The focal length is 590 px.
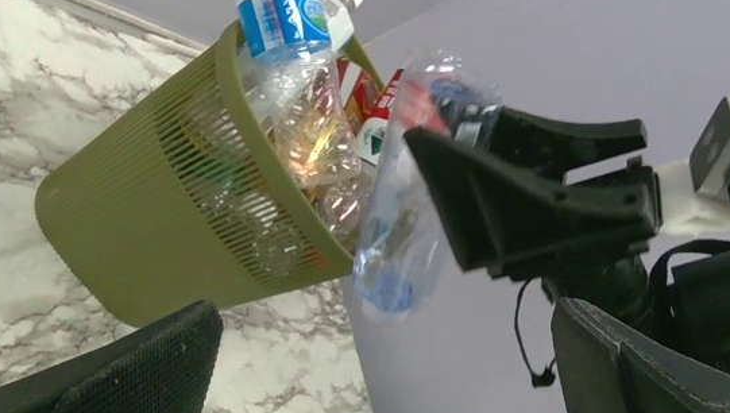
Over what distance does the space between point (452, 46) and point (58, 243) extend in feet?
2.14

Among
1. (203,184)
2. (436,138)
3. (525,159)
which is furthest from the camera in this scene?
(203,184)

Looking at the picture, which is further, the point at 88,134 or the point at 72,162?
the point at 88,134

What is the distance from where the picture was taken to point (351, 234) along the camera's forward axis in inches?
21.72

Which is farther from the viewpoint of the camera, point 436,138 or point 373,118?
point 373,118

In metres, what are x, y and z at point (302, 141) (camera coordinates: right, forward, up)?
(-0.048, 0.475, 0.052)

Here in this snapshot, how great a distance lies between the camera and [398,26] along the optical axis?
102.5 cm

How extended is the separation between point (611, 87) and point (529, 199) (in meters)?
0.63

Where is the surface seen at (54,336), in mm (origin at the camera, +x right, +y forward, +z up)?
(-292, 568, -123)

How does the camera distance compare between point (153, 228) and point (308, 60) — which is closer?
point (308, 60)

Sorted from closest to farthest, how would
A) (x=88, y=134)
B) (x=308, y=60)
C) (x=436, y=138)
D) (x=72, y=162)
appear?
1. (x=436, y=138)
2. (x=308, y=60)
3. (x=72, y=162)
4. (x=88, y=134)

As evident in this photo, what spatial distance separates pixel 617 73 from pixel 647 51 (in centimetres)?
4.8

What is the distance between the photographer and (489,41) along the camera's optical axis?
3.061ft

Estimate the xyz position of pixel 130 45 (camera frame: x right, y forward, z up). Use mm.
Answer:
(-300, 789, 207)

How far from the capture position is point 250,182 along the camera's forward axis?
1.536 ft

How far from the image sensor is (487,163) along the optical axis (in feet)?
0.93

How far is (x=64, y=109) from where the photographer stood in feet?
2.20

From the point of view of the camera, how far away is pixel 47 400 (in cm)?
8.6

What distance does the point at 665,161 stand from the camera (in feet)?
2.54

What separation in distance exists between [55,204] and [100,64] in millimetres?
231

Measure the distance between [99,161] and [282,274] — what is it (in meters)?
0.19

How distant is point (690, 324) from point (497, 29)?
2.300ft

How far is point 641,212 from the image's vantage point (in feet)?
0.85
